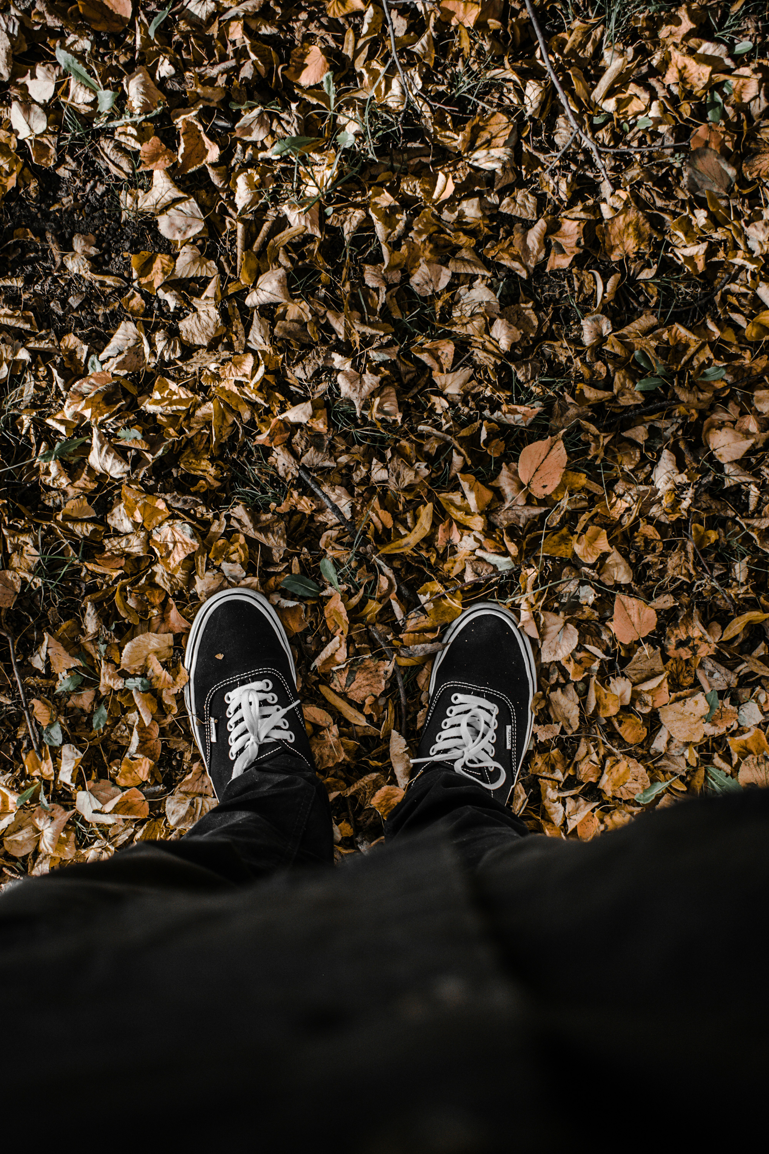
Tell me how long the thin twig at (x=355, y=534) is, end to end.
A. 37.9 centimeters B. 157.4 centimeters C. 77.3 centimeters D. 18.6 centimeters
D
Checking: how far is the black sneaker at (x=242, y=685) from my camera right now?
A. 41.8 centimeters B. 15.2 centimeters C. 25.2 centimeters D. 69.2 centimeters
D
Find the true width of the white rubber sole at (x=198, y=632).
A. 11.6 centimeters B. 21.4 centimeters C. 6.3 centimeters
A
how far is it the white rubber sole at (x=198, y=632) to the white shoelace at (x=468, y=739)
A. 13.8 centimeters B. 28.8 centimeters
B
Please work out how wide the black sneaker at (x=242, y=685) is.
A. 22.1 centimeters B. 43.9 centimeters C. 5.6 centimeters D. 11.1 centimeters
D
